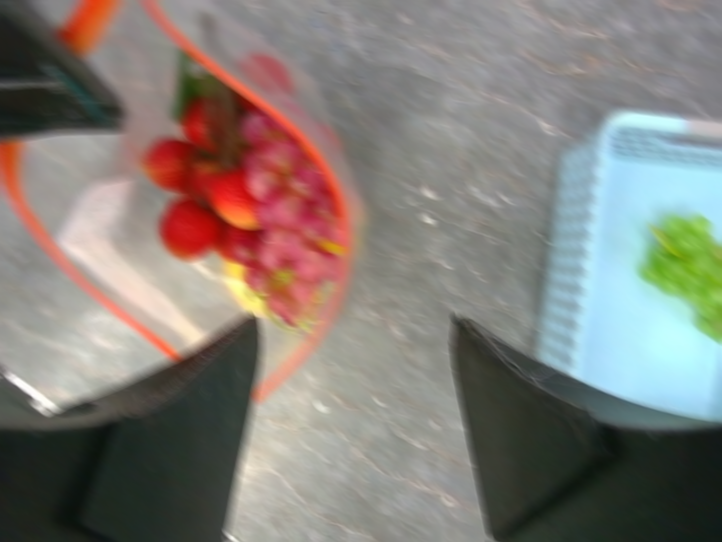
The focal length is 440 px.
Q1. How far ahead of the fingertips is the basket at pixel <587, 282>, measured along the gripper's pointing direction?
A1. Approximately 13 cm

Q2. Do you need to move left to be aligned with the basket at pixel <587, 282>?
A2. No

